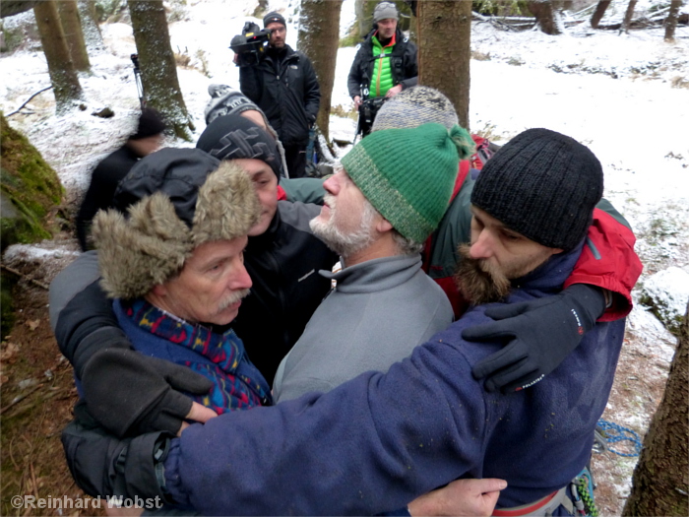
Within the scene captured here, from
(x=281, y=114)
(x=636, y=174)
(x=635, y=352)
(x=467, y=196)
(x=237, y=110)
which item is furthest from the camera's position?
(x=636, y=174)

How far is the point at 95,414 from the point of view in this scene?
120 centimetres

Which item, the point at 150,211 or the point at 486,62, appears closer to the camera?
the point at 150,211

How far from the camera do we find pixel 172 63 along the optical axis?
25.7ft

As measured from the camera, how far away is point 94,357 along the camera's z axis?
122 centimetres

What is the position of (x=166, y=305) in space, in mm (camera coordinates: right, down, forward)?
(-611, 162, 1511)

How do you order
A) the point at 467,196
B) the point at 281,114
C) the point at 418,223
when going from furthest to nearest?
the point at 281,114 > the point at 467,196 > the point at 418,223

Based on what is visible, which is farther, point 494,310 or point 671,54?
point 671,54

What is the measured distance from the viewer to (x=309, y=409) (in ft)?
3.88

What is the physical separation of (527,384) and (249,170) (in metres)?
1.59

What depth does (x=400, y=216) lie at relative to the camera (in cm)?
174

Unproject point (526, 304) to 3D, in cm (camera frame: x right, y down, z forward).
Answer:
(56, 14, 136)

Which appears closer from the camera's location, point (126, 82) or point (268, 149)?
point (268, 149)

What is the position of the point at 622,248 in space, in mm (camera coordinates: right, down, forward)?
(968, -34, 1530)

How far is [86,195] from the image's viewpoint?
125 inches

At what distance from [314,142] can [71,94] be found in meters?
7.05

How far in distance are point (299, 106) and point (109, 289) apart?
17.0ft

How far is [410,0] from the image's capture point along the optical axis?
683cm

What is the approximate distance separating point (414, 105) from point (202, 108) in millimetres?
9714

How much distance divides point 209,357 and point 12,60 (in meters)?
20.0

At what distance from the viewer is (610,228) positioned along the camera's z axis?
62.4 inches

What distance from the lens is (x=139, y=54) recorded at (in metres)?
7.60

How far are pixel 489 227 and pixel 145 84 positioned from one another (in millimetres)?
8013
